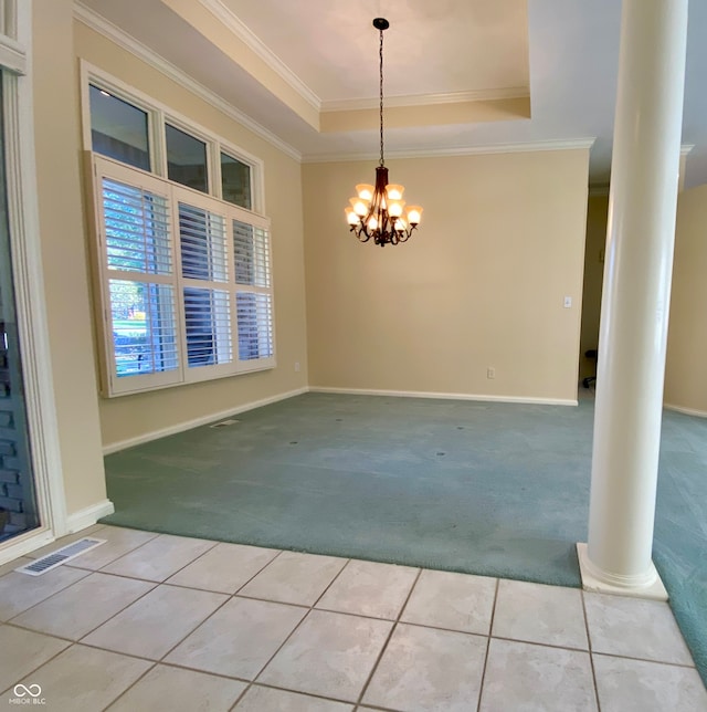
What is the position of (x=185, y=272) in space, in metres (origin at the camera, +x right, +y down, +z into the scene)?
(-1.45, -0.72, 3.78)

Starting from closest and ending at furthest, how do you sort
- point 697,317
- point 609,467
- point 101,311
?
point 609,467, point 101,311, point 697,317

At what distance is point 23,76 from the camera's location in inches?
72.4

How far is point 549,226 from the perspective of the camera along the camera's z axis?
16.3 feet

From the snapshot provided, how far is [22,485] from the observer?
6.44 ft

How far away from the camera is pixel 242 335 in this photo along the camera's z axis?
4574mm

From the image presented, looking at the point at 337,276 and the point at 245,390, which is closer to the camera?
the point at 245,390

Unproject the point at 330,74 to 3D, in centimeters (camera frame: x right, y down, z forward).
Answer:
(-21, -263, 409)

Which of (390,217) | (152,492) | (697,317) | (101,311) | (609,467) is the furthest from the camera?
(697,317)

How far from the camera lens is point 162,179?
3.48 metres

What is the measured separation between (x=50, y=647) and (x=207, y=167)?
151 inches

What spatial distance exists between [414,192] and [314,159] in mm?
1377

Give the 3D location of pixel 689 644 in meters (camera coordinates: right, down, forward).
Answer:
(1.01, 0.87, 1.32)

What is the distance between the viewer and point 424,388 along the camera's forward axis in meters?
5.52

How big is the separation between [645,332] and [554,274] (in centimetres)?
385

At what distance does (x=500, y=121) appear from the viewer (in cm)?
435

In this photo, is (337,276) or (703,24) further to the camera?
(337,276)

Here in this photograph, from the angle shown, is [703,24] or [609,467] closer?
[609,467]

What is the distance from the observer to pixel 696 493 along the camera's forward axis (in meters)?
2.46

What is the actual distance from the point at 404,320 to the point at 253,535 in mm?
3866

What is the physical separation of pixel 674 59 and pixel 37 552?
10.0 ft

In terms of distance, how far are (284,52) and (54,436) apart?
350 cm

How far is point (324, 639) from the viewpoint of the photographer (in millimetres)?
1377
